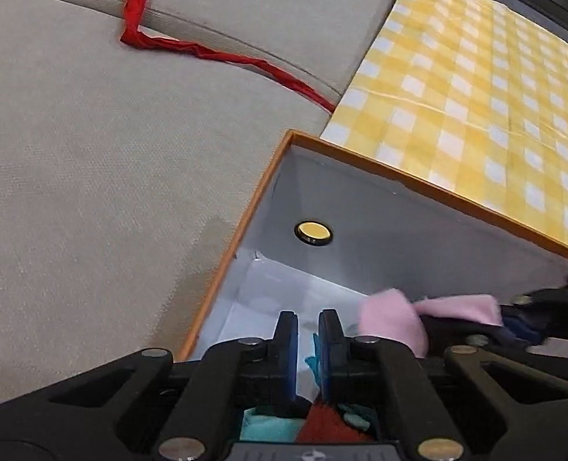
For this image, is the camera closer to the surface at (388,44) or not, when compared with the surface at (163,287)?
Nope.
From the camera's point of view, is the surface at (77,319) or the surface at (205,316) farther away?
The surface at (77,319).
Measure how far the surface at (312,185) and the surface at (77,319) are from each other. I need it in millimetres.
About 158 mm.
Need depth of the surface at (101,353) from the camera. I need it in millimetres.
About 232 mm.
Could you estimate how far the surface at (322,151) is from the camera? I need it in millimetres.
About 213 mm.
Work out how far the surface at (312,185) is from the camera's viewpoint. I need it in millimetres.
About 234 mm.
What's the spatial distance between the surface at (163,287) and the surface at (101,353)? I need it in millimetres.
About 57 mm.
